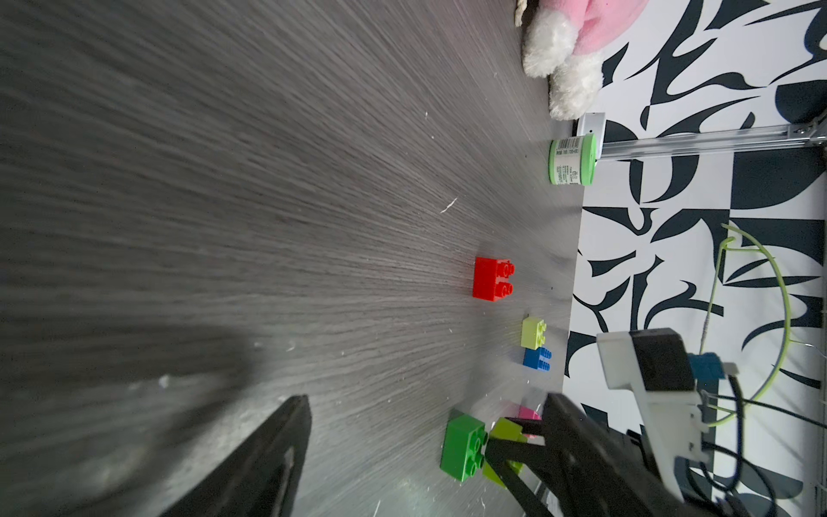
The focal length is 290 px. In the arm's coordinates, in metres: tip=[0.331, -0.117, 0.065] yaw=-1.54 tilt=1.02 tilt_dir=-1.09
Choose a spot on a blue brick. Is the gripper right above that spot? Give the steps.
Blue brick: pixel (536, 358)
Spot straight below the gripper: (324, 369)
Error right in the picture ≈ 0.316 m
Error up in the picture ≈ -0.111 m, ignoring height (the point only appears above the landing spot because of the viewpoint)
Picture right, in the arm's axes = (cos(yaw), sin(yaw)) = (cos(-1.54), sin(-1.54)) = (0.031, -1.000)
Picture up, in the arm's axes = (-sin(yaw), cos(yaw)) = (1.000, 0.031)
Move = error right * picture right + error up * picture up = 0.316 * (0.031, -1.000) + (-0.111) * (1.000, 0.031) = (-0.101, -0.319) m
Target = tip + move = (0.331, -0.117) + (-0.101, -0.319) = (0.230, -0.436) m
Distance to move = sqrt((-0.101)^2 + (-0.319)^2) = 0.335 m
Lined up (within 0.02 m)? 0.335 >= 0.02, so no
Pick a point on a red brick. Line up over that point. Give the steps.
Red brick: pixel (493, 280)
Spot straight below the gripper: (324, 369)
Error right in the picture ≈ 0.147 m
Error up in the picture ≈ 0.014 m
Picture right, in the arm's axes = (cos(yaw), sin(yaw)) = (cos(-1.54), sin(-1.54)) = (0.031, -1.000)
Picture up, in the arm's axes = (-sin(yaw), cos(yaw)) = (1.000, 0.031)
Move = error right * picture right + error up * picture up = 0.147 * (0.031, -1.000) + 0.014 * (1.000, 0.031) = (0.019, -0.147) m
Target = tip + move = (0.331, -0.117) + (0.019, -0.147) = (0.350, -0.264) m
Distance to move = sqrt(0.019^2 + (-0.147)^2) = 0.148 m
Already lined up (within 0.02 m)? 0.148 >= 0.02, so no
